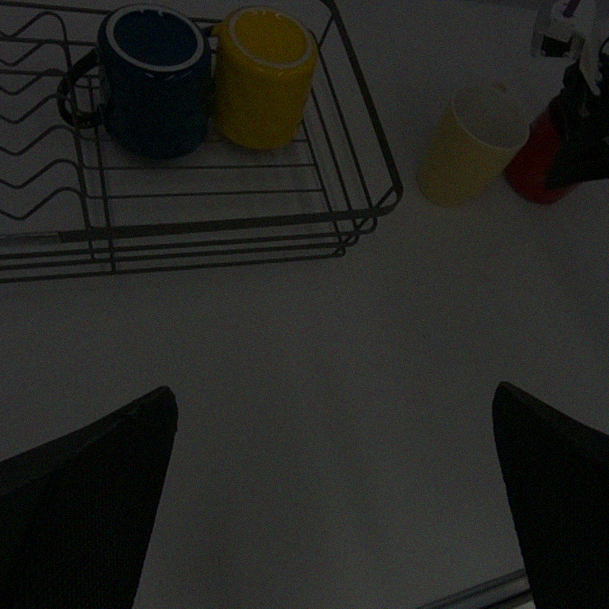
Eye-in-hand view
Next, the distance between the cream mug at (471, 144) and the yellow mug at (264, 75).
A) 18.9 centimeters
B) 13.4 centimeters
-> A
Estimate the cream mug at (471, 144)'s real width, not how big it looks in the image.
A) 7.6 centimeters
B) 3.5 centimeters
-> A
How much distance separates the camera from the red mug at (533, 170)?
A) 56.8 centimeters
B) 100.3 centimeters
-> A
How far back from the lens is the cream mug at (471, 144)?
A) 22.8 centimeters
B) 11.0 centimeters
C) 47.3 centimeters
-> C
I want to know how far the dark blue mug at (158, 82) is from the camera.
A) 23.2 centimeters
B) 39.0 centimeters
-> B
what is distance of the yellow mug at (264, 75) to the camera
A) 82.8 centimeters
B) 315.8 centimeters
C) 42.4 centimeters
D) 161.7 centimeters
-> C
